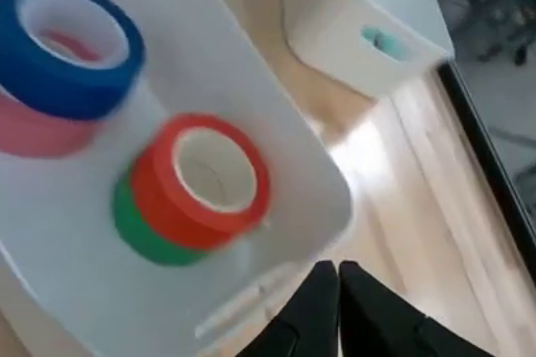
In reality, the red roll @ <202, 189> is 6 centimetres wide.
